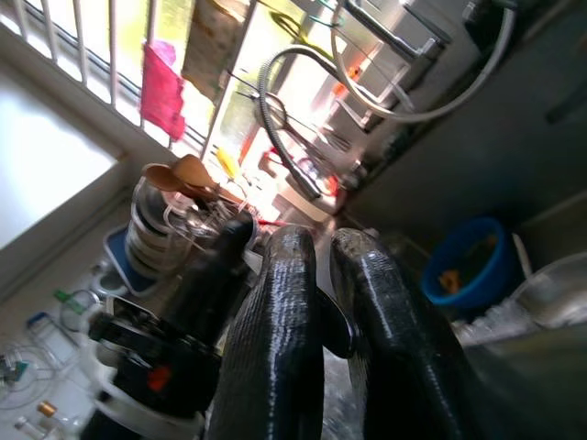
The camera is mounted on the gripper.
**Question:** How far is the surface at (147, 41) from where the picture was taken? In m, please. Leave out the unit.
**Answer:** 0.821

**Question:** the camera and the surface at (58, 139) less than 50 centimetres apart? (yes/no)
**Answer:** No

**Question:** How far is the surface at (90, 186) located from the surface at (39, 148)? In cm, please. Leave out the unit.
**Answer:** 17.9

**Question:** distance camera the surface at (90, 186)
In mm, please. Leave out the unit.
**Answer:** 1096

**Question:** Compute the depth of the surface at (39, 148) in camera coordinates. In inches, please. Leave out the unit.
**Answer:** 42.2

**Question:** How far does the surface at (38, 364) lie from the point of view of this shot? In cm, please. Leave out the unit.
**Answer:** 105.4

